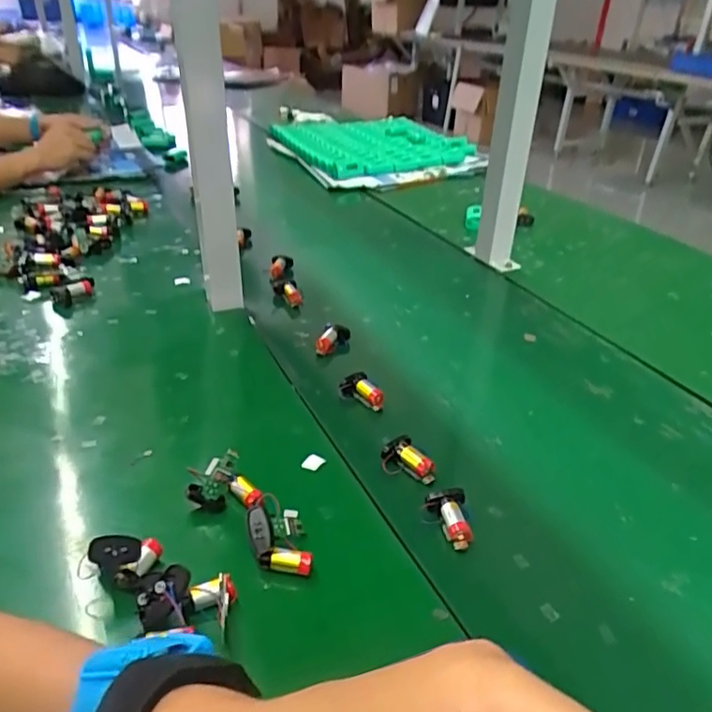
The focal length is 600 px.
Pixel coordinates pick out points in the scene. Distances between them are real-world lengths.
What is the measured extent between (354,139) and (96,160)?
2.219ft

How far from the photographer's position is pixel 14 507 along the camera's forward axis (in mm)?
486

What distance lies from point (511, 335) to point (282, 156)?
88.5 cm

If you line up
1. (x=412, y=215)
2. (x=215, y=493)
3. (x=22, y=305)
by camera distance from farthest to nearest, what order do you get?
(x=412, y=215)
(x=22, y=305)
(x=215, y=493)

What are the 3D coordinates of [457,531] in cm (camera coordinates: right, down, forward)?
(8.0, 13.8, 46.8)

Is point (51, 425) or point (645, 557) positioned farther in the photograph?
point (51, 425)

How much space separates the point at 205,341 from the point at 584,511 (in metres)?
0.45

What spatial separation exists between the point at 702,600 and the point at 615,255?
67.3 cm

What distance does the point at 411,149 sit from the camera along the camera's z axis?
1509mm

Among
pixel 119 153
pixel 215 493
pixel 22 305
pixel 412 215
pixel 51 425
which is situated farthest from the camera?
pixel 119 153

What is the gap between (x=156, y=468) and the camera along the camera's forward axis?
52.0 centimetres

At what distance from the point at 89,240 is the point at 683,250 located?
92.8cm

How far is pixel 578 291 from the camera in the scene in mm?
889

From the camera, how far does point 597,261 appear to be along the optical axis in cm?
96.5

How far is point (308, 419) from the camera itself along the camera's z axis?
596mm

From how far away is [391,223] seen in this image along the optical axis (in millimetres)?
1174

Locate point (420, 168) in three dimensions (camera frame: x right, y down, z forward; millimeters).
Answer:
(150, -439, 1395)

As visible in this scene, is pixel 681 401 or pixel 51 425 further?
pixel 681 401

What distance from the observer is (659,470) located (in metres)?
0.55

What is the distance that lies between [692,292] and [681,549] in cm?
51.1

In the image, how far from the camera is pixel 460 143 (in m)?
1.52

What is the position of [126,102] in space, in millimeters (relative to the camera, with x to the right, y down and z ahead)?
(-712, -787, 1853)
